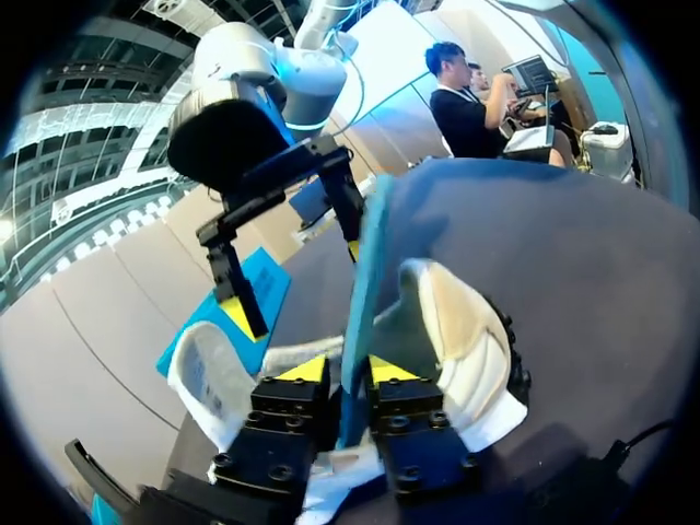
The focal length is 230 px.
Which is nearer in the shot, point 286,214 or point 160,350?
point 160,350

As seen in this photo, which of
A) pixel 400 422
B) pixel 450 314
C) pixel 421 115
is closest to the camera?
pixel 400 422

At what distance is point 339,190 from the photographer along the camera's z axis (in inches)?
5.79

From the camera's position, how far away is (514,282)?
0.604 feet

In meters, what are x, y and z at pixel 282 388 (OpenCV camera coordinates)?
(-0.025, 0.047, 0.078)

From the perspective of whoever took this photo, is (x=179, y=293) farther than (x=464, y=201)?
Yes

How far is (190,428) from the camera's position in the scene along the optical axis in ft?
1.116

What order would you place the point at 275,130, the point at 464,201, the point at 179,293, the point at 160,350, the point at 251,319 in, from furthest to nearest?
the point at 179,293 > the point at 160,350 > the point at 464,201 > the point at 251,319 > the point at 275,130

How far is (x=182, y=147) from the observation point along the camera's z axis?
0.091m

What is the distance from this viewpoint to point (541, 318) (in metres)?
0.137

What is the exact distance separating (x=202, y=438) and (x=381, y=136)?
7.117ft

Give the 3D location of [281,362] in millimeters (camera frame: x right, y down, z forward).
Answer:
(-41, 58, 131)

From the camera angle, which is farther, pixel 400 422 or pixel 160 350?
pixel 160 350

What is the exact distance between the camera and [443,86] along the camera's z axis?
2.683ft

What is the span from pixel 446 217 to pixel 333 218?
140.5cm

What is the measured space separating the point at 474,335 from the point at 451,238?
0.864 ft

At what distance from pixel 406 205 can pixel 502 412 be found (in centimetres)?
52.4

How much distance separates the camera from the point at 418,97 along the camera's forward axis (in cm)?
142.5

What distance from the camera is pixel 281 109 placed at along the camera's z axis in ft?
0.614

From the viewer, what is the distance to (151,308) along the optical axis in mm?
1368

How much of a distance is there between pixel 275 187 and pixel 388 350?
0.133 metres

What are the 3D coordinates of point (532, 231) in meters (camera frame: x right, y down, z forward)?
(0.220, -0.044, 0.209)

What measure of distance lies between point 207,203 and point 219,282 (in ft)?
8.537
